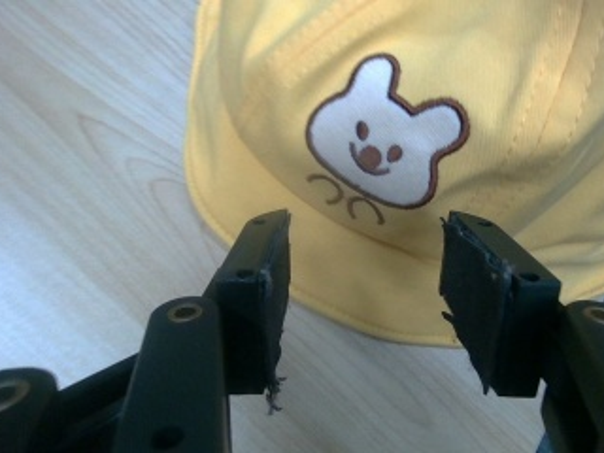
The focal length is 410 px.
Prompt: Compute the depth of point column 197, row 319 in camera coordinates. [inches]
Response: 2.7 inches or so.

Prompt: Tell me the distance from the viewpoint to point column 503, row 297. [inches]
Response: About 2.8 inches.

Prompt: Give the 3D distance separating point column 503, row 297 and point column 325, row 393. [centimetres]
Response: About 11.0 centimetres apart.

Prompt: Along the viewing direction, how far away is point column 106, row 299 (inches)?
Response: I'd say 6.5 inches.

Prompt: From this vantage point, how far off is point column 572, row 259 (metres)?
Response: 0.160 metres, roughly.

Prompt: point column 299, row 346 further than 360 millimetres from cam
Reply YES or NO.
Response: NO

